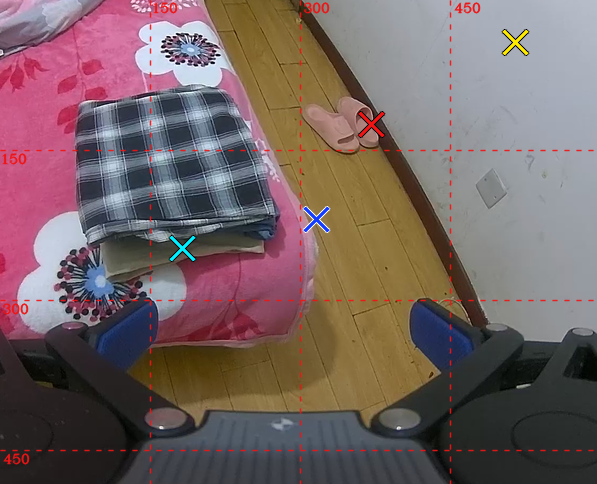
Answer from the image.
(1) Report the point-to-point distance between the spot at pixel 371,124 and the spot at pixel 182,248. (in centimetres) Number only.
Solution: 107.2
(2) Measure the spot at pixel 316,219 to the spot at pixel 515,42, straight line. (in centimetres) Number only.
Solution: 77.0
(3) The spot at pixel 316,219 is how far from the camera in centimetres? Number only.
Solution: 120.9
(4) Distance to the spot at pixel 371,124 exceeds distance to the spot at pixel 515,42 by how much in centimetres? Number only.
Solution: 60.8
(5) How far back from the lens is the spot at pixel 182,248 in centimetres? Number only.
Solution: 49.6
